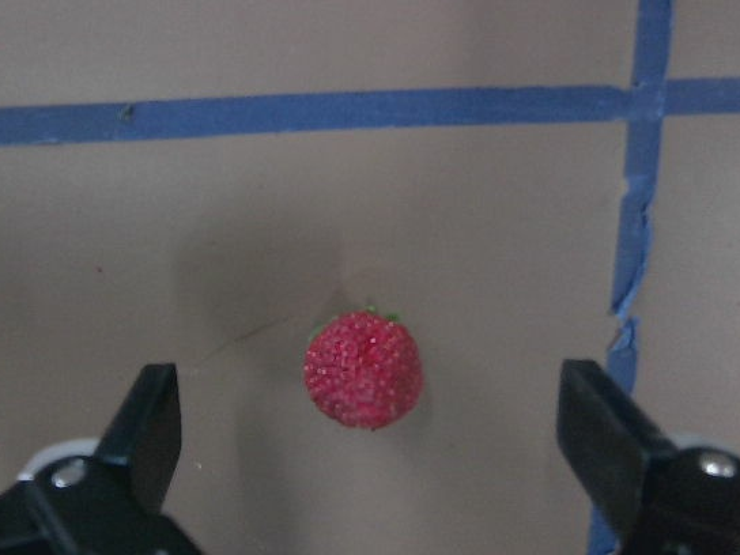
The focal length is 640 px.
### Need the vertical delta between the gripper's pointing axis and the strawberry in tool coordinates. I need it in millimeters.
1 mm up

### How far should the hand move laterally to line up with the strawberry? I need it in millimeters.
1 mm to the left

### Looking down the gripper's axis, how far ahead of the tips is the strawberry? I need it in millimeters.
6 mm

